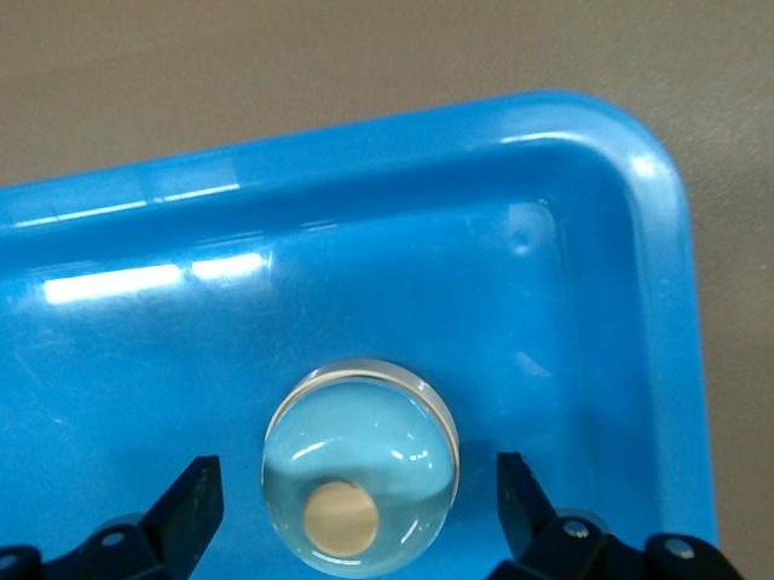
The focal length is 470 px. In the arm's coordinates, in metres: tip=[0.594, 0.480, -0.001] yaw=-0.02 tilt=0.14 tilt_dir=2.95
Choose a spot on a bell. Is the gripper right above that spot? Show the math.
Bell: pixel (360, 469)
Going straight down, the gripper lands at: (358, 462)
Error right in the image ~ 0.008 m
Error up in the image ~ 0.016 m
Image right, in the arm's axes = (cos(yaw), sin(yaw)) = (cos(-0.02), sin(-0.02)) = (1.000, -0.020)
Image up, in the arm's axes = (-sin(yaw), cos(yaw)) = (0.020, 1.000)
Move = error right * image right + error up * image up = 0.008 * (1.000, -0.020) + 0.016 * (0.020, 1.000) = (0.008, 0.016) m
Target = tip + move = (0.594, 0.480) + (0.008, 0.016) = (0.602, 0.496) m
Distance to move = sqrt(0.008**2 + 0.016**2) = 0.018 m
Lined up (within 0.02 m)? 0.018 < 0.02, so yes
